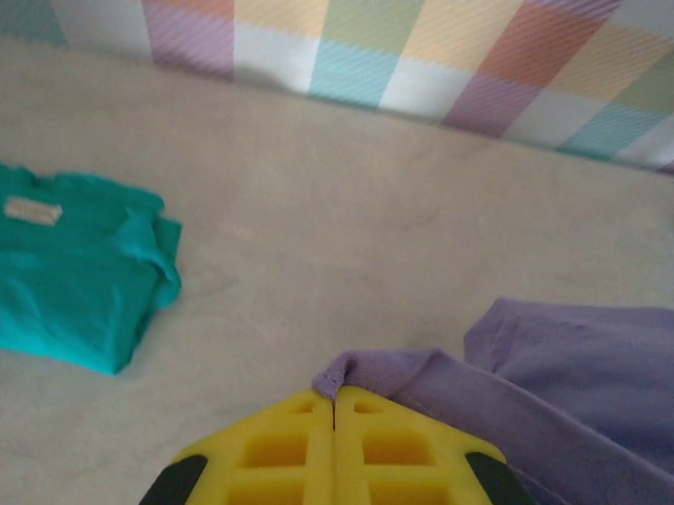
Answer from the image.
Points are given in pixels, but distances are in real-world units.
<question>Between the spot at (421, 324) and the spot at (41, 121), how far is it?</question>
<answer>~42.9 cm</answer>
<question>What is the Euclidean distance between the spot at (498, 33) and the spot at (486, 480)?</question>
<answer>~45.6 cm</answer>
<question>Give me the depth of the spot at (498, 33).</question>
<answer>~40.8 cm</answer>
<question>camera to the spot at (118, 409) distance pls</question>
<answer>~33.1 cm</answer>
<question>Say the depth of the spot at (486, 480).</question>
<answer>~5.7 cm</answer>
